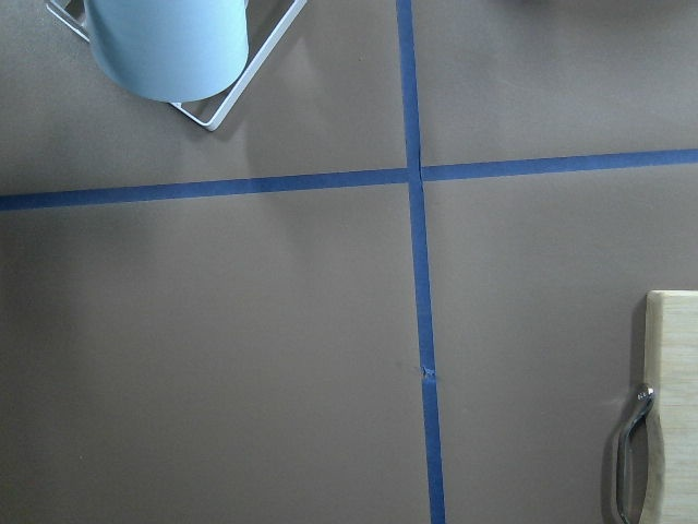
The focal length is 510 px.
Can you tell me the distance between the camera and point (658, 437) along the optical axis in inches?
12.96

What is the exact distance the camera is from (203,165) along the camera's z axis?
13.19 inches

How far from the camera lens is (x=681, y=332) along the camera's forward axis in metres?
0.33

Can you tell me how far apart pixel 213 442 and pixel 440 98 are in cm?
27.3

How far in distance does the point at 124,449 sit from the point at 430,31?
1.126ft

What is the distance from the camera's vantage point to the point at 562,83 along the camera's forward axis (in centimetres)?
33.7

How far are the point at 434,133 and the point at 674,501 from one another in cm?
28.6

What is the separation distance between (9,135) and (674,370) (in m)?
0.46

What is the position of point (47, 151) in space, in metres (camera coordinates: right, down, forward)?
(-0.199, -0.075, 0.334)

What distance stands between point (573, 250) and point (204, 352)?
254mm

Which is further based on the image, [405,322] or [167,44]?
[405,322]

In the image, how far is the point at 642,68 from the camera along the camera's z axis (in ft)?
1.11

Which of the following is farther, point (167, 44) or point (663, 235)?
point (663, 235)

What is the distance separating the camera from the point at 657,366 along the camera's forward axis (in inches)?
12.91

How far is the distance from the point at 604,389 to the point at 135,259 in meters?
0.32

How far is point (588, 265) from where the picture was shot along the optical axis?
0.34 metres

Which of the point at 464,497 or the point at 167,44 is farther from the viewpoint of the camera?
the point at 464,497

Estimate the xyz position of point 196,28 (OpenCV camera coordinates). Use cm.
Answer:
(-6.5, -10.1, 21.7)

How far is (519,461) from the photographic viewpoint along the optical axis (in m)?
0.34

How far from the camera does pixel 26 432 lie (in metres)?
0.34

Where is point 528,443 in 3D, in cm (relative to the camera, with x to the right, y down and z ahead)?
(12.0, 12.0, 34.0)
